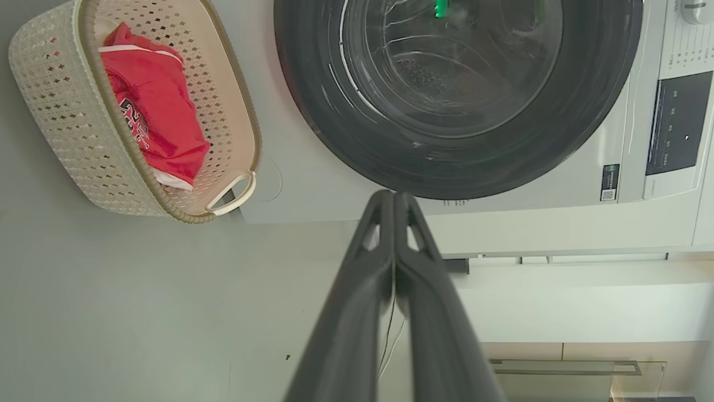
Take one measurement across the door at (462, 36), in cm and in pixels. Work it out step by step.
True span ≈ 43.4 cm
Endpoints: (276, 36), (638, 36)
Span in the image = 638 − 276 = 362 px
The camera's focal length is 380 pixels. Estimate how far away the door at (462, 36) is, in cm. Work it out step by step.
Distance from the camera = focal length × true span ÷ span in the image = 380 × 43.4 ÷ 362 = 45.6 cm
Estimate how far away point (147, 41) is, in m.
0.418
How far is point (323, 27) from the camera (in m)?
0.460
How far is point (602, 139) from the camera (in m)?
0.538
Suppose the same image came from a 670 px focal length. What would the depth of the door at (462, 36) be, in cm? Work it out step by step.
Distance from the camera = focal length × true span ÷ span in the image = 670 × 43.4 ÷ 362 = 80.3 cm
